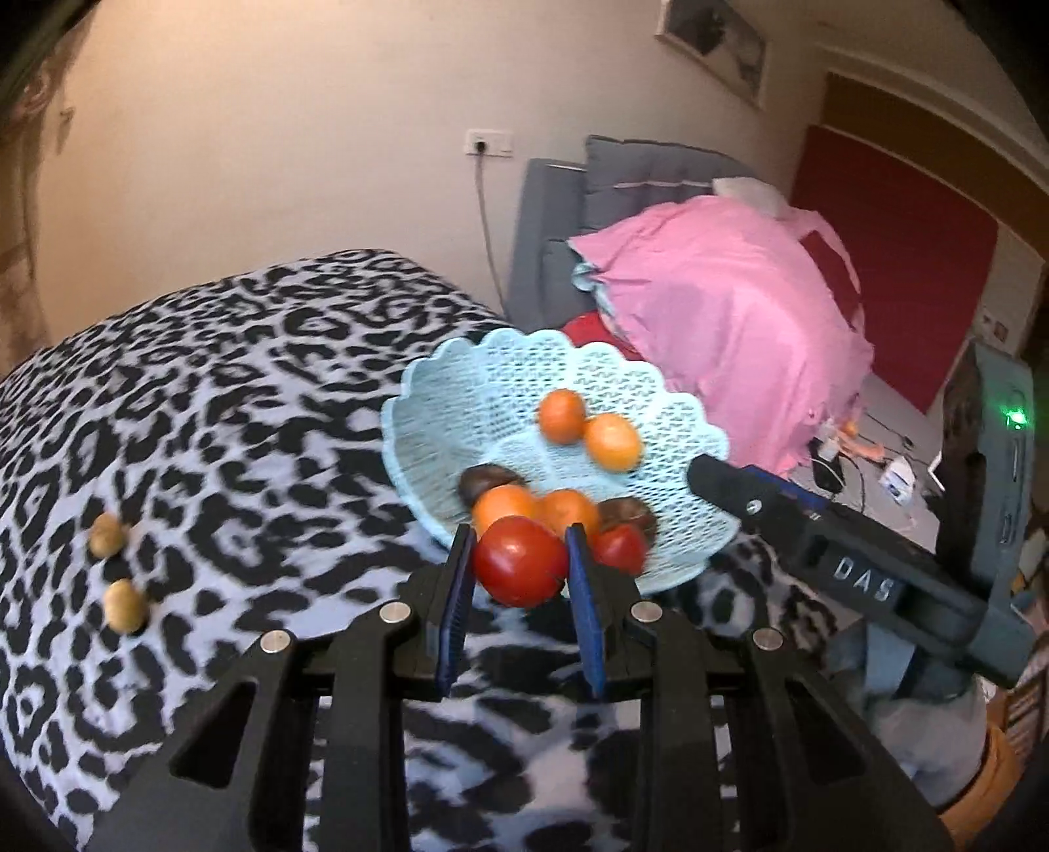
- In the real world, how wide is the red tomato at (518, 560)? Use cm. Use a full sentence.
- The width of the red tomato at (518, 560) is 2.8 cm.
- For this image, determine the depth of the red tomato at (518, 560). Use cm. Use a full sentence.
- Looking through the camera, the red tomato at (518, 560) is about 10.8 cm away.
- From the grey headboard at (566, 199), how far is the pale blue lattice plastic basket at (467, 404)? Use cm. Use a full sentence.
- The distance separating the grey headboard at (566, 199) and the pale blue lattice plastic basket at (467, 404) is roughly 129.1 cm.
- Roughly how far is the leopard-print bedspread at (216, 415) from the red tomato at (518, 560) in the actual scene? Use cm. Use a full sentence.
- Measured in 3D, the distance from the leopard-print bedspread at (216, 415) to the red tomato at (518, 560) is 27.4 cm.
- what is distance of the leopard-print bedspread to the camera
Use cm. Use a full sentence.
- The image puts the leopard-print bedspread at a depth of 24.6 cm.
